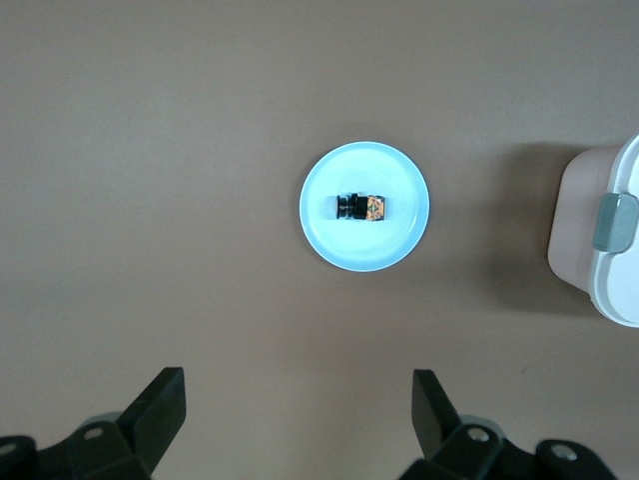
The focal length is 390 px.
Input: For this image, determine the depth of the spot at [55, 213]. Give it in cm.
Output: 56.7
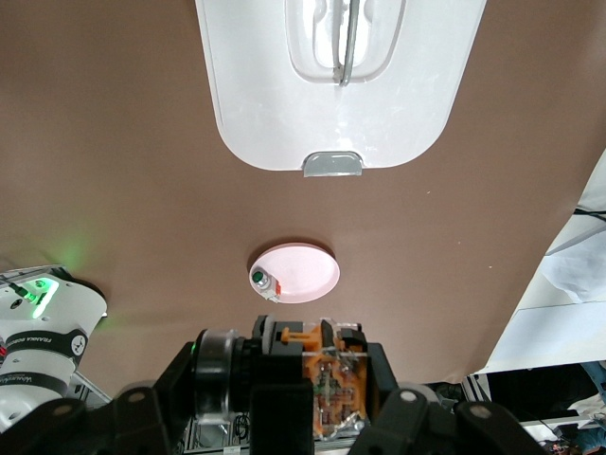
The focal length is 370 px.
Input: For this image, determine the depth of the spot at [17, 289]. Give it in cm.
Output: 69.1
